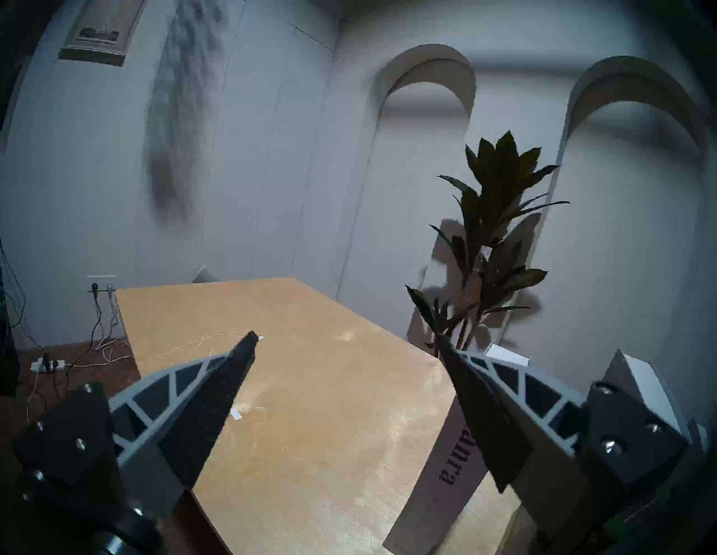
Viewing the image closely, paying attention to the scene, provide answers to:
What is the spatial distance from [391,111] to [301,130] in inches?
27.48

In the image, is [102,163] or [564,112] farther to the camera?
[102,163]

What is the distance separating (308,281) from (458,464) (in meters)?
2.188

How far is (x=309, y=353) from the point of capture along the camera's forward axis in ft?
1.966

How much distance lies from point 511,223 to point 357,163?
118.2 cm

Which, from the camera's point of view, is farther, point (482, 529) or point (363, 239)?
point (363, 239)

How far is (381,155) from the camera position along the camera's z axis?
2007 mm

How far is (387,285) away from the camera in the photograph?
6.620 ft

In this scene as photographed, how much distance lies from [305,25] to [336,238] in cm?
159.3

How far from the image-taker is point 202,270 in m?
1.825

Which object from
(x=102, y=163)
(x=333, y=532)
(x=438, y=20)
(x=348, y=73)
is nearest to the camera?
(x=333, y=532)

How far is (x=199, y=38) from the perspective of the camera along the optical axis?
1.285 m

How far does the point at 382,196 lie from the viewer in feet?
6.630

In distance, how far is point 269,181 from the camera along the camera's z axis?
6.513 ft

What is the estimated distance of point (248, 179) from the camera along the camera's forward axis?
6.082 feet

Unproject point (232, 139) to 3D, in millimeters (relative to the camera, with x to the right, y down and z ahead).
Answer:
(-773, -888, 1674)

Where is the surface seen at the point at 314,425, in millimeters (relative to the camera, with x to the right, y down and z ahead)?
(-57, 232, 406)

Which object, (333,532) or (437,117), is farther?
(437,117)

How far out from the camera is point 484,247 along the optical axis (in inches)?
49.86

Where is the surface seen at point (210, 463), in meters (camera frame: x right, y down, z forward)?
(-0.176, 0.236, 0.302)

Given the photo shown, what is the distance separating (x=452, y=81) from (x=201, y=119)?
63.09 inches

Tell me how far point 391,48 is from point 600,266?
1869 millimetres

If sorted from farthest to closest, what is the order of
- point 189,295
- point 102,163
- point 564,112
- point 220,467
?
point 102,163, point 564,112, point 189,295, point 220,467
